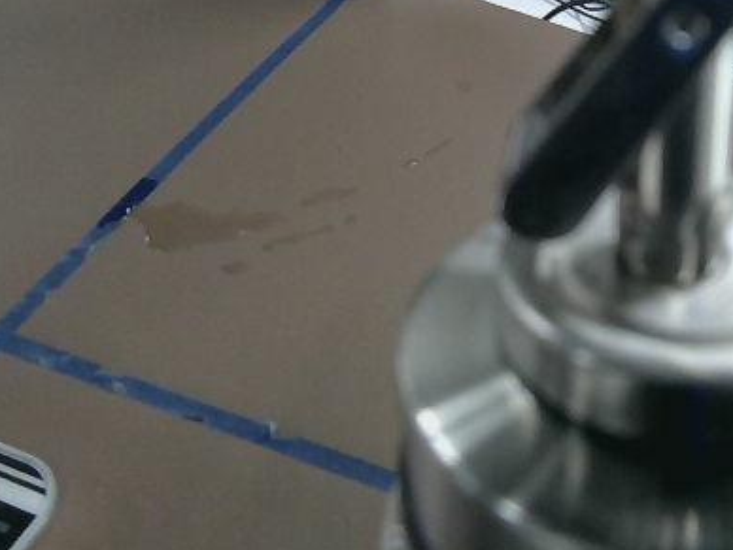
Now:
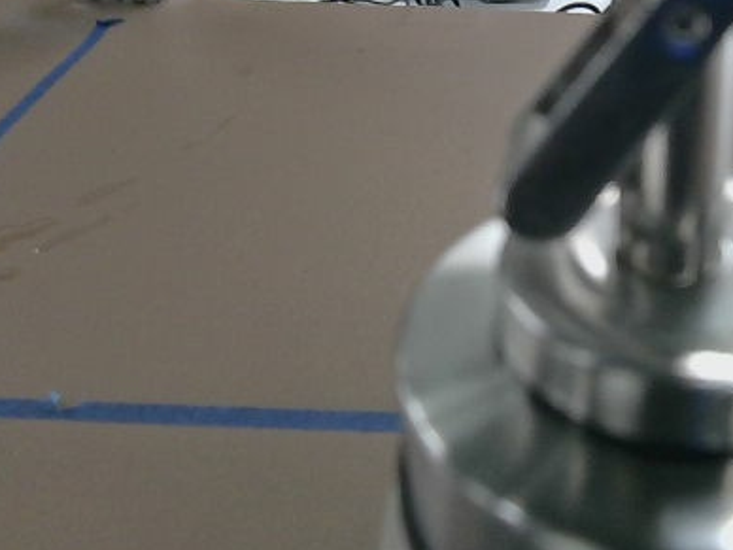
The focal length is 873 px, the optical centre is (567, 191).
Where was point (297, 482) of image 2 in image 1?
out of view
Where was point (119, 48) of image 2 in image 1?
[352, 26]
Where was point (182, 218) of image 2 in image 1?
[396, 246]
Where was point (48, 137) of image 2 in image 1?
[281, 115]
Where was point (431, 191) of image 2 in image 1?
hidden
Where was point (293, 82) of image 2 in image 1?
[510, 111]
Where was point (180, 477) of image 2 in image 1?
[373, 547]
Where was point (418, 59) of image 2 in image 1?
hidden
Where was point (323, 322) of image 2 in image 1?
hidden
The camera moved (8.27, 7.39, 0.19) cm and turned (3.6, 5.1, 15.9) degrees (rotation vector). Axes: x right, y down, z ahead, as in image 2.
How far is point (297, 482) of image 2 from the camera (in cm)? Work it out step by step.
Match in image 1: out of view, so can't triangulate
Estimated depth ~ 32.4 cm
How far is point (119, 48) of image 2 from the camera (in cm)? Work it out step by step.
Match in image 1: (352, 26)
Lens distortion: small
Without the rotation = (352, 26) rotated by (-3.6, -5.1, -15.9) degrees = (240, 155)
Disparity in x = 240 - 119 = 121 px
Pixels from centre = 240 - 567 = -327 px
Depth = (focal length * move right - pixels from centre * move ahead) / disparity = (873 * 8.27 - (-327) * 0.19) / 121 = (7219.71 - (-62.13)) / 121 = 7281.84 / 121 = 60.2 cm
